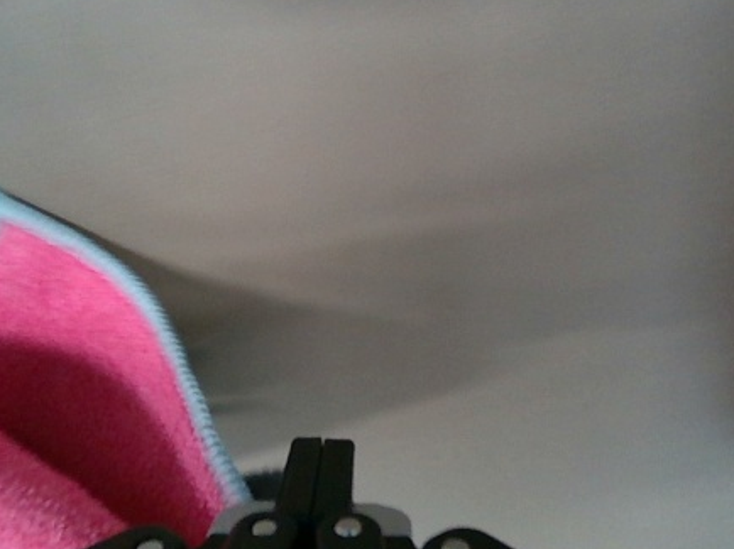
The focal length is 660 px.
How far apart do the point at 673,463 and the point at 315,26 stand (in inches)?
8.26

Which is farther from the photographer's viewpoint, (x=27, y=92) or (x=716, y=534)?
(x=716, y=534)

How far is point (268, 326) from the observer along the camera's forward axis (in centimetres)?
20.6

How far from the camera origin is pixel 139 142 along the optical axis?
17.0cm

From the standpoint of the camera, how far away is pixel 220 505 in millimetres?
193

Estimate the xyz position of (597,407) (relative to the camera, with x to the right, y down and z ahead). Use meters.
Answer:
(0.082, 0.047, 0.234)

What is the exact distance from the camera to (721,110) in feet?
0.574

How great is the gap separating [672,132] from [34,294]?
187 millimetres

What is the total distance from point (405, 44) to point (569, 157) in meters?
0.056

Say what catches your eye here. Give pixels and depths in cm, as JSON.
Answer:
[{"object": "cloth", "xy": [27, 407], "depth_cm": 20.3}]

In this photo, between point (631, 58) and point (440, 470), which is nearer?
point (631, 58)

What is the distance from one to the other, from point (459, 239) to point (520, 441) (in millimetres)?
91

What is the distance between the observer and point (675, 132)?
7.00 inches

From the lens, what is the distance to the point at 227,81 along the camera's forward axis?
16.3cm

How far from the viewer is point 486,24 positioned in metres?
0.159

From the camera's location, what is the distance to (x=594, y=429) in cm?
24.0

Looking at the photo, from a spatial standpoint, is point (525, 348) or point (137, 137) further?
point (525, 348)

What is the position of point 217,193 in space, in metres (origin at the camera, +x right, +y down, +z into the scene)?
(-0.041, -0.022, 0.180)
